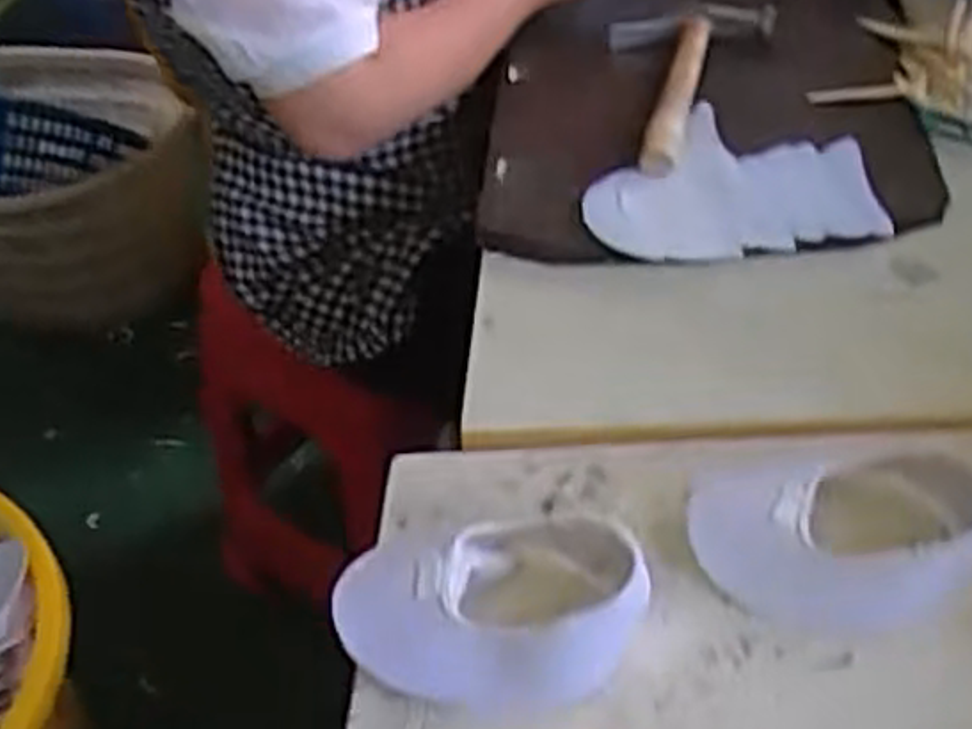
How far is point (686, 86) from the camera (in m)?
0.951
